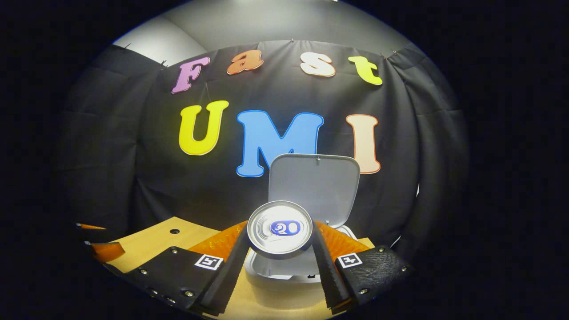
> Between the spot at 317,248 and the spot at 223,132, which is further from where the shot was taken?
the spot at 223,132
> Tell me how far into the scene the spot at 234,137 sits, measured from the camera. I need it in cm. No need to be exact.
56 centimeters
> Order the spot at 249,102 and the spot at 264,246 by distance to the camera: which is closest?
the spot at 264,246
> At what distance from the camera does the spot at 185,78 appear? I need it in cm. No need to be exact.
55 centimeters
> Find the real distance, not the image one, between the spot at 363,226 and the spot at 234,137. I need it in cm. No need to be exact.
77 centimeters
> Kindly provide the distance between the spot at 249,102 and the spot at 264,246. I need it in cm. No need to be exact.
61 centimeters
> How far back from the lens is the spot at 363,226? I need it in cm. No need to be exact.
55 centimeters
